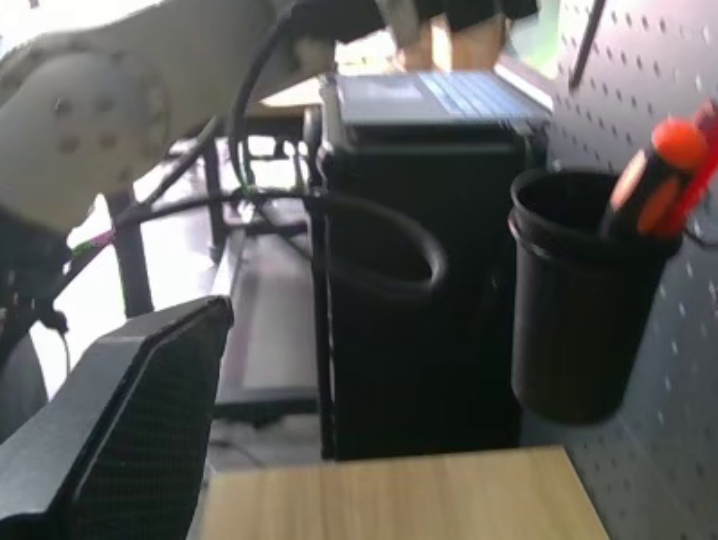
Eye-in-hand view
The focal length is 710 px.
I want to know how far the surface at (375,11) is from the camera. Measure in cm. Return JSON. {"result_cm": 22.3}
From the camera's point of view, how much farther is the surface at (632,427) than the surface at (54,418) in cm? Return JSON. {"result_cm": 37.4}
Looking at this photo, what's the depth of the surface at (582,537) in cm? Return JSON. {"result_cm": 49.6}
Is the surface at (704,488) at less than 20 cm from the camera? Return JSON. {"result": false}
